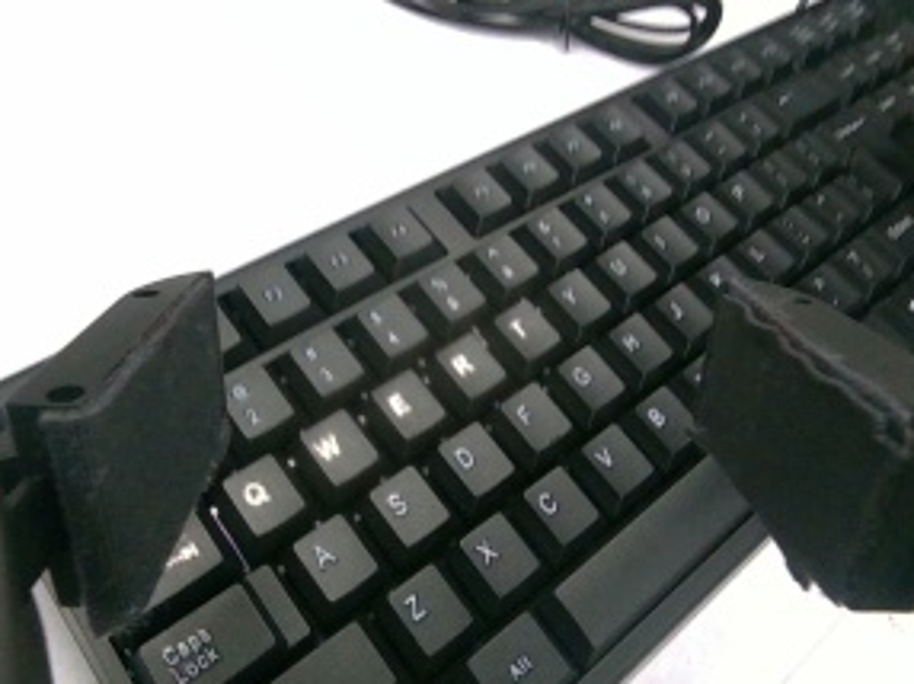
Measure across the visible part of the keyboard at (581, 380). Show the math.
True size ≈ 12.6 cm
Endpoints: (397, 196), (749, 548)
Size in pixels = sqrt((749 - 397)^2 + (548 - 196)^2) = 498 px
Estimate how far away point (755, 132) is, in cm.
22.6
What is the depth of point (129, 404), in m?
0.078
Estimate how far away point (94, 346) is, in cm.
8.3
